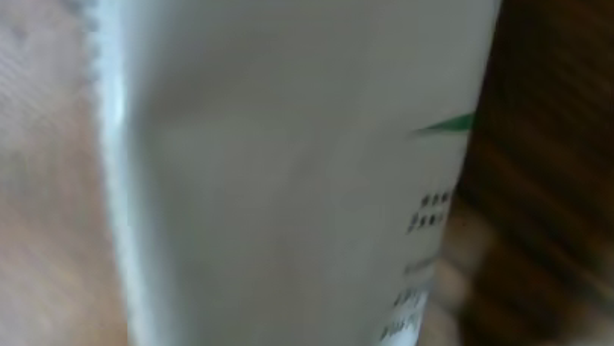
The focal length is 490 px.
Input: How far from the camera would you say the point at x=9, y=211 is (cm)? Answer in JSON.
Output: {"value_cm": 13.8}
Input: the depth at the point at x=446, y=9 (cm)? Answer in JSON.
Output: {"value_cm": 6.7}
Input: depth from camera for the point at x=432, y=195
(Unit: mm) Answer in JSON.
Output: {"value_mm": 77}
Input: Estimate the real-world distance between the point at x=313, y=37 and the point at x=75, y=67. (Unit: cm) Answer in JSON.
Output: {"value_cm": 7.6}
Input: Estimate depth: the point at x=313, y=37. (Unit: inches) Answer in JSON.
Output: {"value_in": 2.3}
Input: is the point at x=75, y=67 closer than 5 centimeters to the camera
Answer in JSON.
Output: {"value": false}
